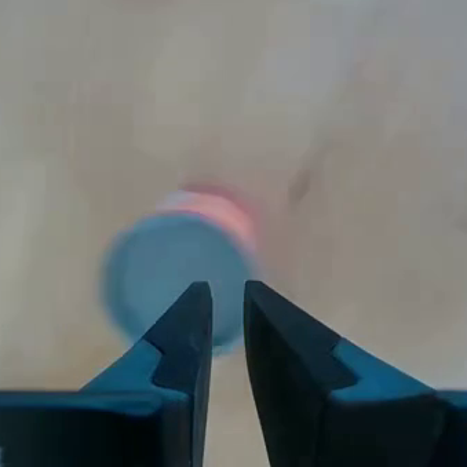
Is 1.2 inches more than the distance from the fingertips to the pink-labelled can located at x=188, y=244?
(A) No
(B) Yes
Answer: (A) No
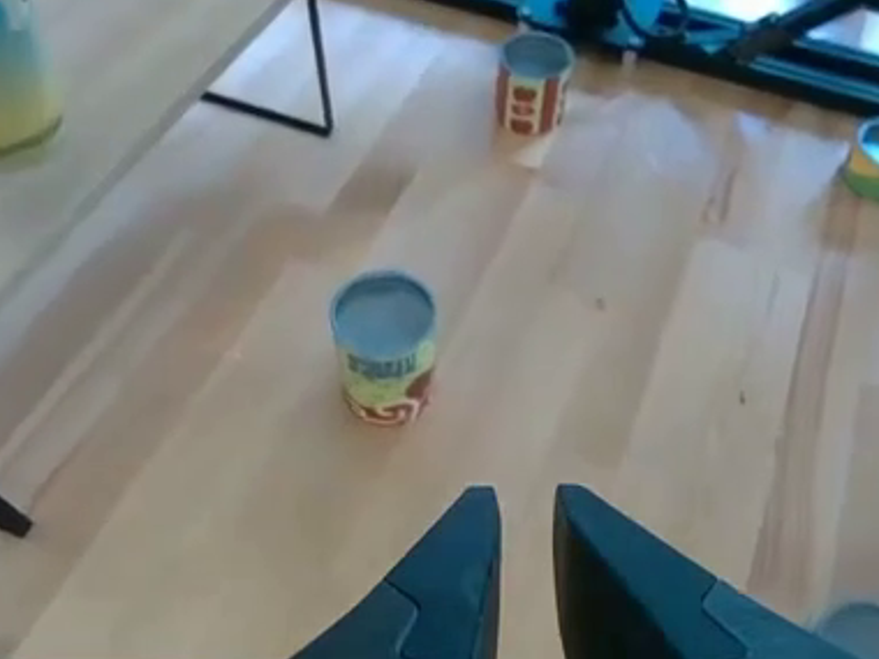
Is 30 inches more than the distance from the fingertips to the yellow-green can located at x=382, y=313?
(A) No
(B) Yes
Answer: (B) Yes
